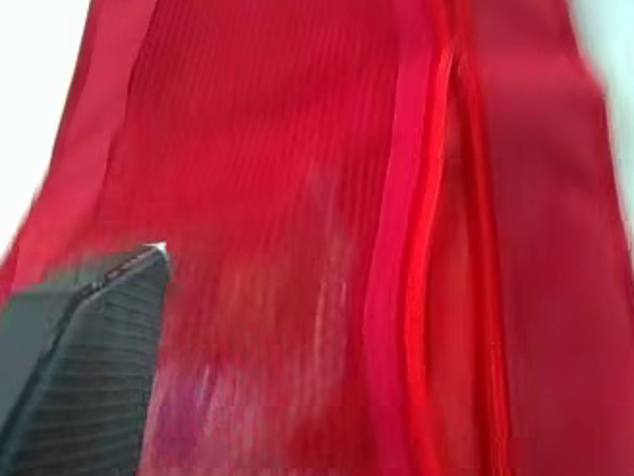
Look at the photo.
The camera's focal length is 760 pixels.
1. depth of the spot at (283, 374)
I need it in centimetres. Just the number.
17.5
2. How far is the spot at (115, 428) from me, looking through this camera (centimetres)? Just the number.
8.4
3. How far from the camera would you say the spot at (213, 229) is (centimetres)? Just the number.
20.3
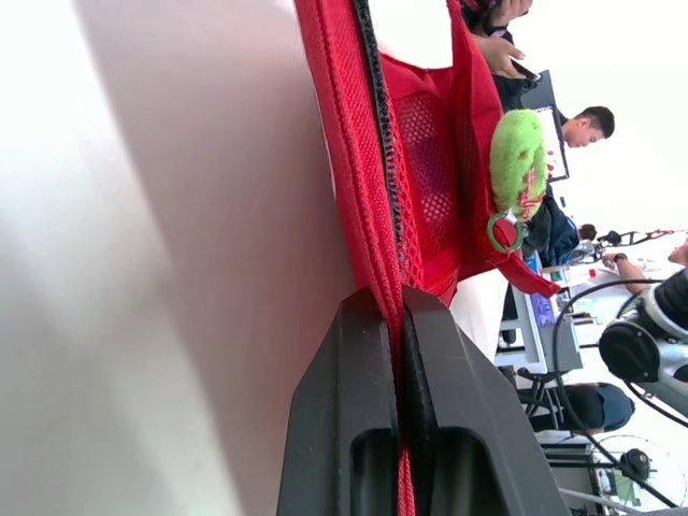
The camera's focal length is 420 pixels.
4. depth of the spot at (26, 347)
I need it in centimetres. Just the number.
6.9
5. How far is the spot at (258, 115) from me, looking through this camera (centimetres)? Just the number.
14.0
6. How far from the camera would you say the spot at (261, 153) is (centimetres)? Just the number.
13.8
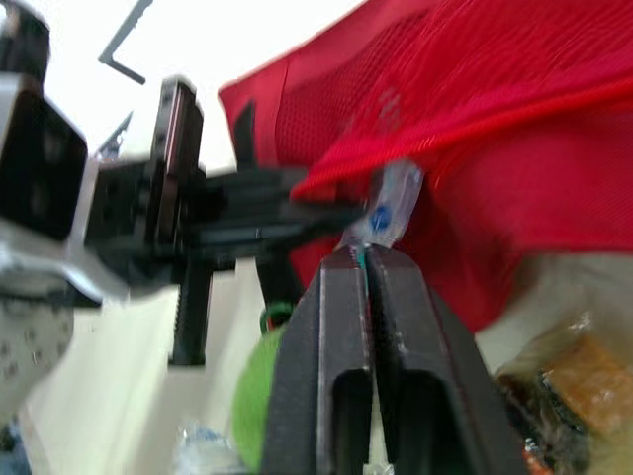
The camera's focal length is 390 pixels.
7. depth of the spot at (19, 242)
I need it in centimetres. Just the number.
12.8
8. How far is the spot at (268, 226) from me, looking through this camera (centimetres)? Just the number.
14.3
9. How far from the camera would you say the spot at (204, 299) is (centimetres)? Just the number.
16.7
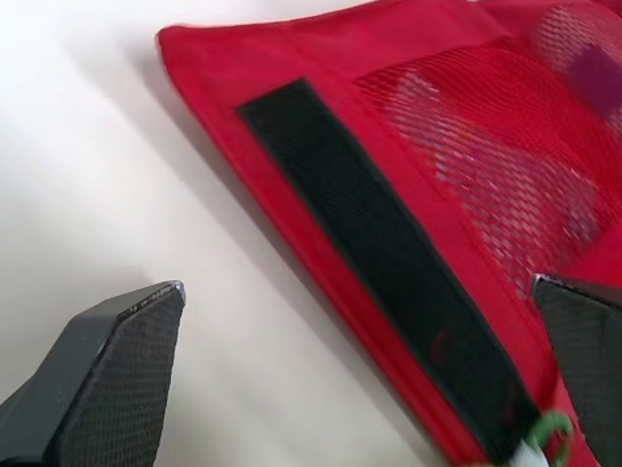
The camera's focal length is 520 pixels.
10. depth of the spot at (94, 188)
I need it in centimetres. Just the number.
11.3
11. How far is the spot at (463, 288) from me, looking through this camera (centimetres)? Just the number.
13.2
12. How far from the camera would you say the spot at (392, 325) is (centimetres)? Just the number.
12.6
